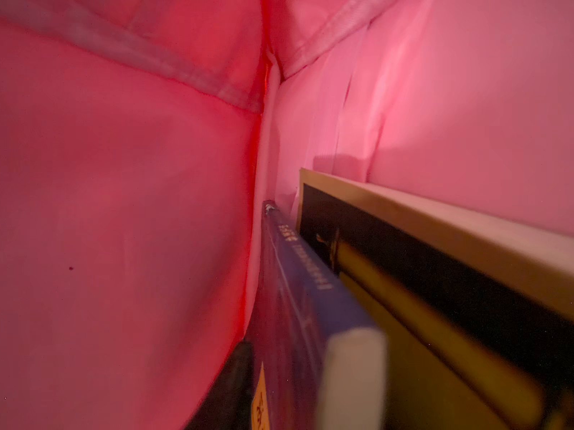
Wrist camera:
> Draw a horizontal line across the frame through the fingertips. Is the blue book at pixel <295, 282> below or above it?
Above
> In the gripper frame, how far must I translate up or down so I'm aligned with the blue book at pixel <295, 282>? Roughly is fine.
Up: 39 millimeters
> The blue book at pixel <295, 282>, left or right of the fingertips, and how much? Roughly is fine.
Right: 4 millimeters
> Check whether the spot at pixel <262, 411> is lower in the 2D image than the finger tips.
Yes
